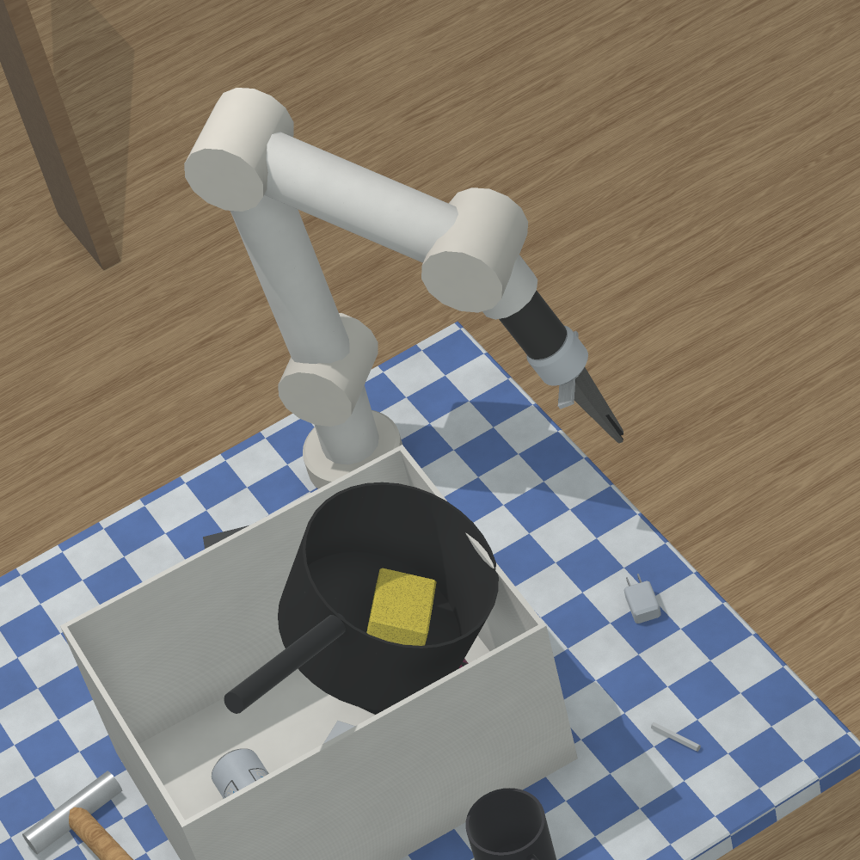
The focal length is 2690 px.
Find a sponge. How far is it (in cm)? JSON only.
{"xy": [402, 608], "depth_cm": 268.9}
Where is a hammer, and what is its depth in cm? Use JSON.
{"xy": [81, 821], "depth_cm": 279.6}
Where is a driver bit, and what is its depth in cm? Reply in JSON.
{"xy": [675, 736], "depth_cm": 275.6}
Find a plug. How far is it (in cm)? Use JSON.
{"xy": [641, 601], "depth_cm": 286.7}
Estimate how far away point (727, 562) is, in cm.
395.5
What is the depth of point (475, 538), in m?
2.701
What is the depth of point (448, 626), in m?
2.751
